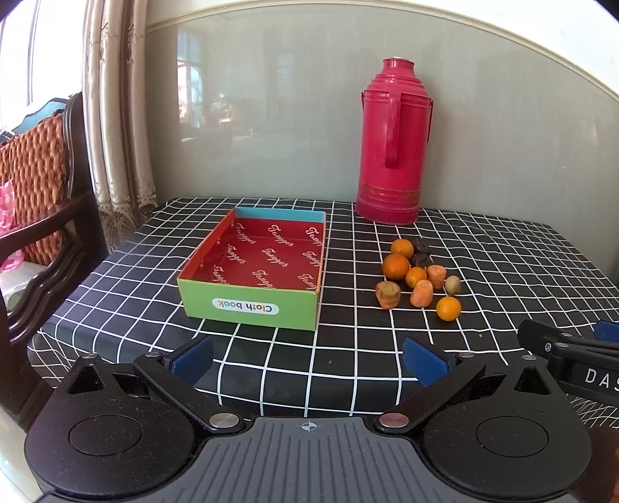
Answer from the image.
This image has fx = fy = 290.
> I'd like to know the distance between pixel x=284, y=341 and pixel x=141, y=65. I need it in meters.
approx. 0.738 meters
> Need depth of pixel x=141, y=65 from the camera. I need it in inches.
approx. 19.9 inches
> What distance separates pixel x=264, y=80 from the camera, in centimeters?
approx. 58.9 centimeters
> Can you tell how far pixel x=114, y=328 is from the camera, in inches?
approx. 11.9 inches
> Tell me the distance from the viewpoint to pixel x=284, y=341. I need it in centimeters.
approx. 30.7 centimeters
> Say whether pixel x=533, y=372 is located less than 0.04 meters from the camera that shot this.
no
